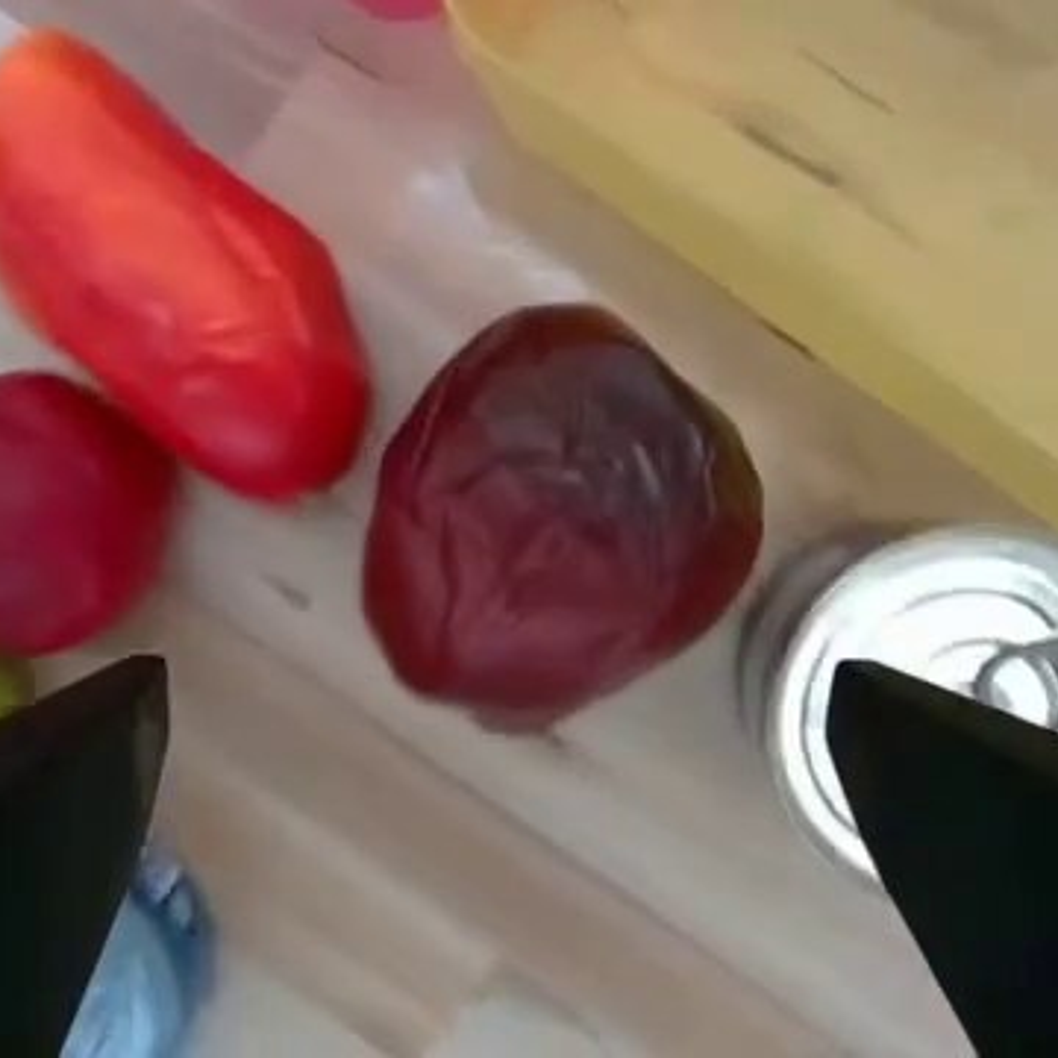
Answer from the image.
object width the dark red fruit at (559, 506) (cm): 7.9
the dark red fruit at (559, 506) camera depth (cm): 17.5
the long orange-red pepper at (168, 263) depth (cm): 19.3
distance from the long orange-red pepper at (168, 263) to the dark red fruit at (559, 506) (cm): 9.3
